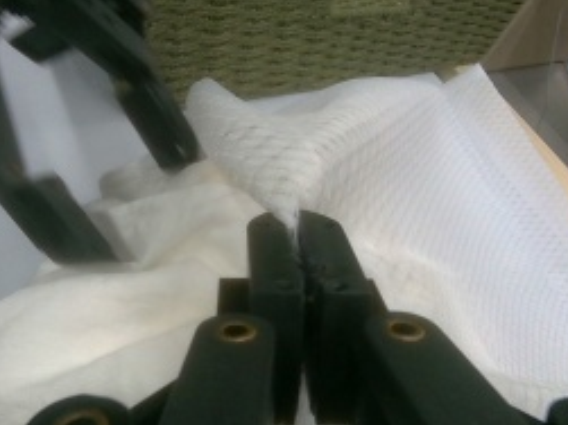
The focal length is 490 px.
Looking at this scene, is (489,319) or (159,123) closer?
(159,123)

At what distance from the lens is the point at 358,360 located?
0.236 ft

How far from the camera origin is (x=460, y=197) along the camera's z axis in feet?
1.298

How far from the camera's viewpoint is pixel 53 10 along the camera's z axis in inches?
6.47

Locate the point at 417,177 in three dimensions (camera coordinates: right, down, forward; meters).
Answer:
(0.102, -0.027, 0.389)

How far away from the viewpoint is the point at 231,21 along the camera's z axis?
0.325m

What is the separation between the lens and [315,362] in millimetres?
80

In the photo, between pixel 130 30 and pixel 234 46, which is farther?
pixel 234 46

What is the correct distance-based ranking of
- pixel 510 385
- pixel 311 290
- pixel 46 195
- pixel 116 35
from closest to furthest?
pixel 311 290
pixel 46 195
pixel 116 35
pixel 510 385

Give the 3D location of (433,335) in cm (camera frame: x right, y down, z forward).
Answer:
(2.0, 1.7, 6.9)

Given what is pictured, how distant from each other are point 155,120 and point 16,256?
4.63 inches

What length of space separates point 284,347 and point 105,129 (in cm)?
29.0

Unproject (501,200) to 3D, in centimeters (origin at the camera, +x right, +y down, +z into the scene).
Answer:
(17.3, -1.0, 40.9)

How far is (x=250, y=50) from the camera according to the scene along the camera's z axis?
0.352m

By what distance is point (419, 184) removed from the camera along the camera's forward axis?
0.386 metres

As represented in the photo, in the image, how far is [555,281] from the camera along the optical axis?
0.377m

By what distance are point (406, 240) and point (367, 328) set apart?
287 mm

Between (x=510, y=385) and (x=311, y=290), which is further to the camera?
(x=510, y=385)

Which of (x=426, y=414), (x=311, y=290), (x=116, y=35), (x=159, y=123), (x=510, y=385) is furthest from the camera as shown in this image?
(x=510, y=385)

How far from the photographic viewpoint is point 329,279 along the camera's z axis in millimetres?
82

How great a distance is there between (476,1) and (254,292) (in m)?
0.439

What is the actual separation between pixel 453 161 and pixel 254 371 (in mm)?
390

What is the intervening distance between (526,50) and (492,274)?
5.076 ft
